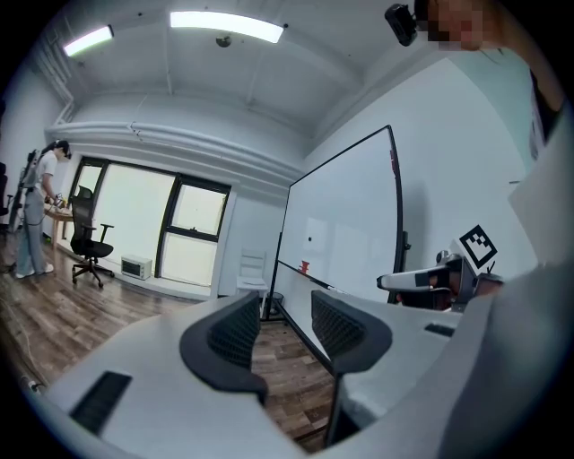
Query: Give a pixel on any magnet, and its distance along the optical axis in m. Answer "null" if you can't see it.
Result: (309, 239), 1.03 m
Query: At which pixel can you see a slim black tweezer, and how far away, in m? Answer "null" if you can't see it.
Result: null
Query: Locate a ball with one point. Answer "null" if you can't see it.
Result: null
